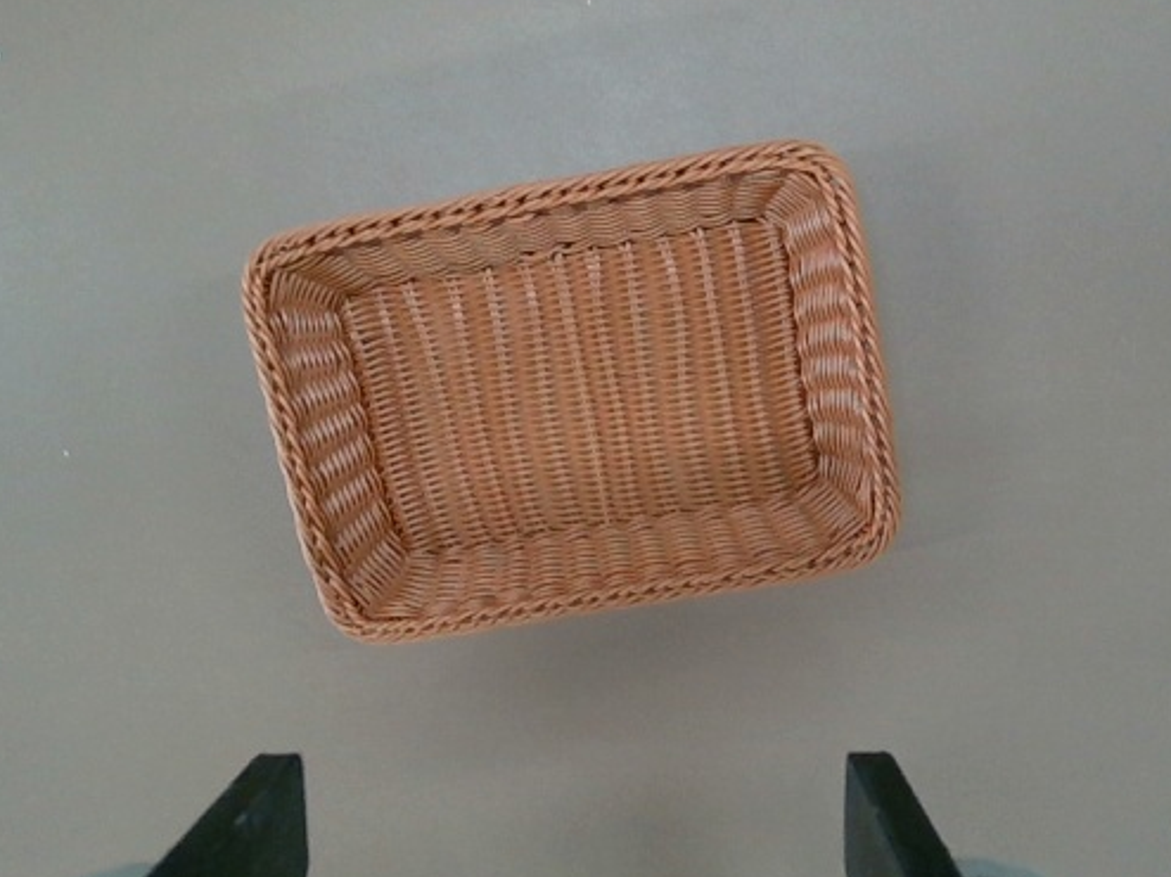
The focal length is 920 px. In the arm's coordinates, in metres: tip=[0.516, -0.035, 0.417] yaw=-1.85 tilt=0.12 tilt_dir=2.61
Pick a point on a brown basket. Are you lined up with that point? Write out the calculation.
Brown basket: pixel (584, 586)
Where the gripper would land: (638, 391)
Gap right in the picture ≈ -0.033 m
Gap up in the picture ≈ -0.108 m
Picture right, in the arm's axes = (cos(yaw), sin(yaw)) = (cos(-1.85), sin(-1.85)) = (-0.276, -0.961)
Picture up, in the arm's axes = (-sin(yaw), cos(yaw)) = (0.961, -0.276)
Move = gap right × picture right + gap up × picture up = -0.033 × (-0.276, -0.961) + (-0.108) × (0.961, -0.276) = (-0.095, 0.062) m
Target = tip + move = (0.516, -0.035) + (-0.095, 0.062) = (0.421, 0.027) m
Distance to move = √((-0.095)² + 0.062²) = 0.113 m
Lined up (within 0.02 m)? 0.113 ≥ 0.02, so no
